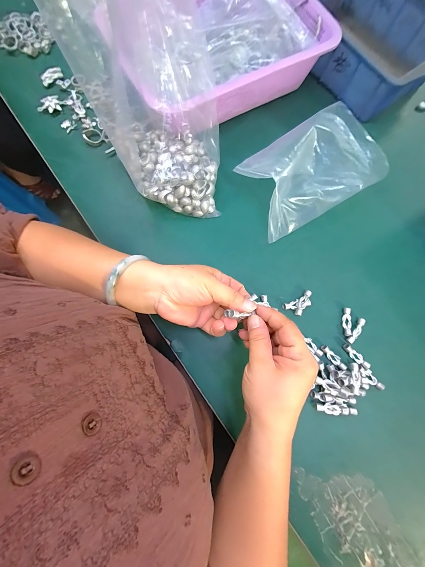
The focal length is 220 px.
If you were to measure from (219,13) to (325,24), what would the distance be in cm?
16.2

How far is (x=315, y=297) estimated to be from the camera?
1.023 ft

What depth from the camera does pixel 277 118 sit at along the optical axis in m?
0.39

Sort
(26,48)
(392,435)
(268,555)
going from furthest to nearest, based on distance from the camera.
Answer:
(26,48), (392,435), (268,555)

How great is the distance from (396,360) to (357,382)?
2.88 inches

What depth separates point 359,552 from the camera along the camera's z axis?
0.813ft

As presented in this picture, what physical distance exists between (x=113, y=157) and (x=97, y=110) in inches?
3.69

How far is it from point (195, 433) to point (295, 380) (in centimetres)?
10.8

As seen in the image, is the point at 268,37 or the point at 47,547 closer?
the point at 47,547

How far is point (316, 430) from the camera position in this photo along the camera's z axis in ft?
0.91

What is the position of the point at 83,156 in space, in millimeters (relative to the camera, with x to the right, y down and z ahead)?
(-202, -199, 353)

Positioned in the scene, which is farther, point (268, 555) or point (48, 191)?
point (48, 191)

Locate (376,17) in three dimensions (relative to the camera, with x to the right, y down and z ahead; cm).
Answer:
(29.2, -47.6, 40.1)

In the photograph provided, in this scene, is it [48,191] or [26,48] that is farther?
[48,191]

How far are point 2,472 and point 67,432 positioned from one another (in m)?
0.03

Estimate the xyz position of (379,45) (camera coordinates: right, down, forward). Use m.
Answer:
(0.304, -0.432, 0.409)

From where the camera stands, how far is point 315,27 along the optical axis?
338mm

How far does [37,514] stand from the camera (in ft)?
0.37

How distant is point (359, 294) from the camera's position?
0.31 metres

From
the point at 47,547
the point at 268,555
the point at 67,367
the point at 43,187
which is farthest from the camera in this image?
the point at 43,187

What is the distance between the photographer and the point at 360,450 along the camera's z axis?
0.888ft

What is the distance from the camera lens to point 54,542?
4.38 inches

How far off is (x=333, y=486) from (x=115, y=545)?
0.847 feet
